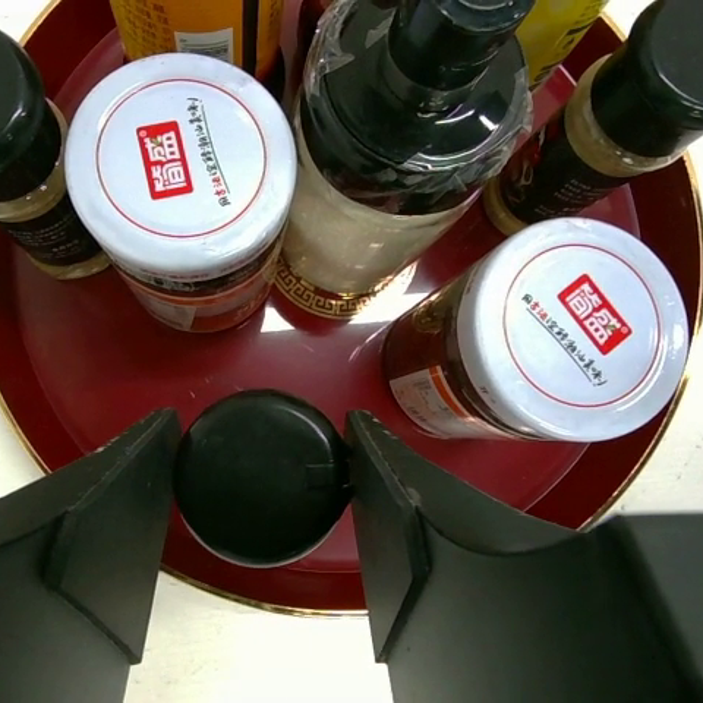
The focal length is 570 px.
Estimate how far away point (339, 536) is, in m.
0.234
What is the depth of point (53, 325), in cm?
23.5
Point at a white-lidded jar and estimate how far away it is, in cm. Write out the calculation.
Location: (182, 147)
Edge pixels: (66, 163), (286, 215)
Apparent span = sqrt((286 - 66)^2 + (215 - 163)^2) = 226 px
Real span: about 5.8 cm
Depth = focal length * real span / apparent span = 570 * 5.8 / 226 = 14.6 cm
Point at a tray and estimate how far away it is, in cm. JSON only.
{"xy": [78, 362], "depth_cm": 23.4}
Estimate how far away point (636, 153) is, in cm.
17.6
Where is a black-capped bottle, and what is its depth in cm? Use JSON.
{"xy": [680, 81], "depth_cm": 15.1}
